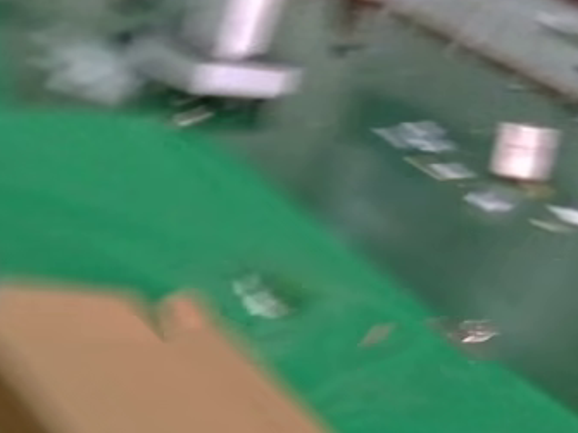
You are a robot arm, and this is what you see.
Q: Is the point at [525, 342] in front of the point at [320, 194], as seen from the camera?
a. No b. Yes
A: b
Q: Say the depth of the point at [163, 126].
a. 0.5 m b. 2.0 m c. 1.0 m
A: c
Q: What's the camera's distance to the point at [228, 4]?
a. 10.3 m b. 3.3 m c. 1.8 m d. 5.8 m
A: b
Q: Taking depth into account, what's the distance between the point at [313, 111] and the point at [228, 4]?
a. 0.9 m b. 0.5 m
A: a
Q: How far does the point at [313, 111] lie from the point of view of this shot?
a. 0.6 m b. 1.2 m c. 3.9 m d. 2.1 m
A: c
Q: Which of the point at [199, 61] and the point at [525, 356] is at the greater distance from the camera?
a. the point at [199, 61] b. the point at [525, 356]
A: a
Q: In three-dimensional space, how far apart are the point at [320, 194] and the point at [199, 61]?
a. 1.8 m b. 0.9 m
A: b
